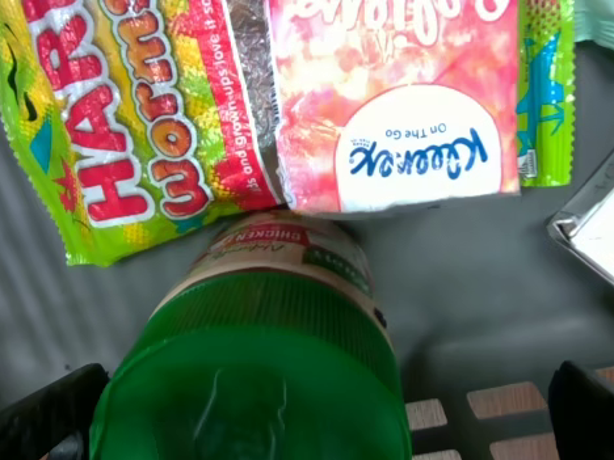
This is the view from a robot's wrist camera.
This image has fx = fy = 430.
left or right the green-lidded jar located at (x=252, y=388): left
viewer distance to the green-lidded jar located at (x=252, y=388): 7.6 centimeters
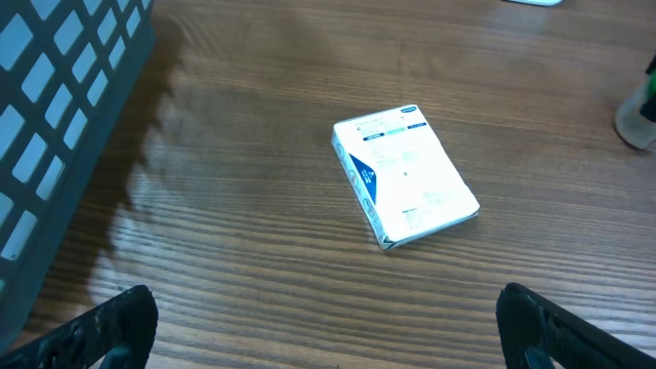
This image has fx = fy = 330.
left or right the white box located at (x=415, y=196): right
viewer distance to the white box located at (x=415, y=196): 24.9 centimeters
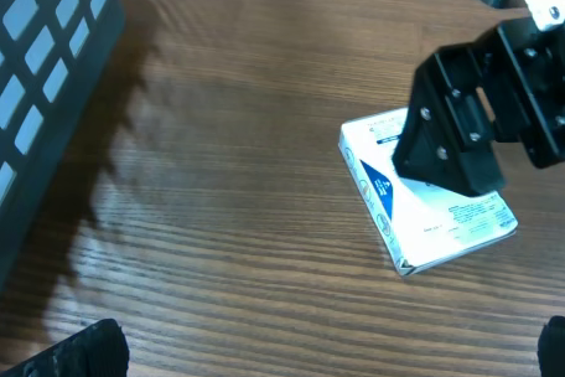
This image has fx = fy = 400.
left or right the white box located at (x=437, y=223): right
viewer distance to the white box located at (x=437, y=223): 24.5 centimeters
